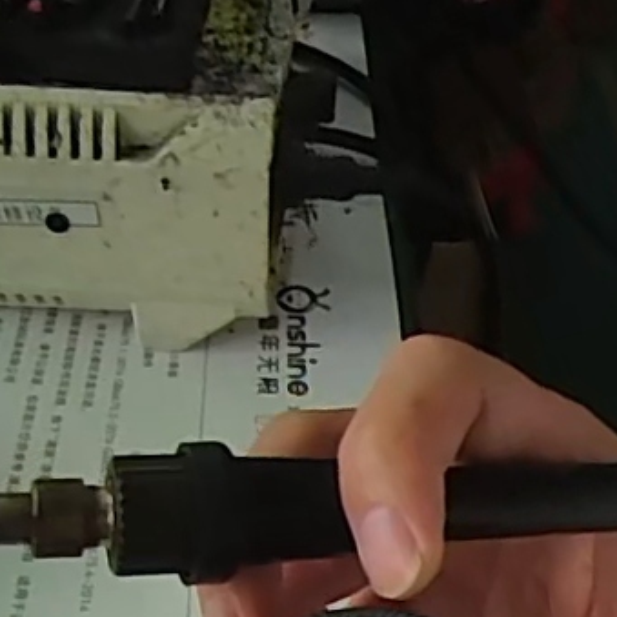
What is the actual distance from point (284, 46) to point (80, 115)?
6.5 centimetres

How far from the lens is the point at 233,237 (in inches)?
11.80

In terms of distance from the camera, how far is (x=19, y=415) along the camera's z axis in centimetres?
30.9

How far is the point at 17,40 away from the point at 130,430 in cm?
11.7

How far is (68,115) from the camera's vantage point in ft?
0.926

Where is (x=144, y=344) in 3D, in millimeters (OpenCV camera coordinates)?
(-54, 12, 335)

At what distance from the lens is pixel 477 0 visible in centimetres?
58.4

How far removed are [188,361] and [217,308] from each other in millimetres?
25

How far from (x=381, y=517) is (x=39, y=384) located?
7.28 inches

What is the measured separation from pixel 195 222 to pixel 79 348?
6.9 cm

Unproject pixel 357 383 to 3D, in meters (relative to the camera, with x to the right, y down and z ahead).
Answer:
(0.016, 0.025, 0.336)

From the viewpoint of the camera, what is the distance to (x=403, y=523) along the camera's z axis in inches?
6.24

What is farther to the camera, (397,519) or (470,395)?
(470,395)

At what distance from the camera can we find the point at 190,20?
31.2cm

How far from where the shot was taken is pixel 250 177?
0.944ft

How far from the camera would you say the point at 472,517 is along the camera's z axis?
0.185 metres

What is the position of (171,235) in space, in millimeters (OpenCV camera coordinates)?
(-40, -21, 299)

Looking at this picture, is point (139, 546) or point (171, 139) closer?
point (139, 546)

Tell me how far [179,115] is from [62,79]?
33 millimetres

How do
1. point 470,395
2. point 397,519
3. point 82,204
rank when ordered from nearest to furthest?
point 397,519 < point 470,395 < point 82,204

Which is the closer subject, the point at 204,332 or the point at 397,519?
the point at 397,519

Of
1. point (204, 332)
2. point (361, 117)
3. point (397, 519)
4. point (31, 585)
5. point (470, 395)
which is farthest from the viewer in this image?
point (361, 117)

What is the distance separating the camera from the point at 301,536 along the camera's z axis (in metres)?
0.172
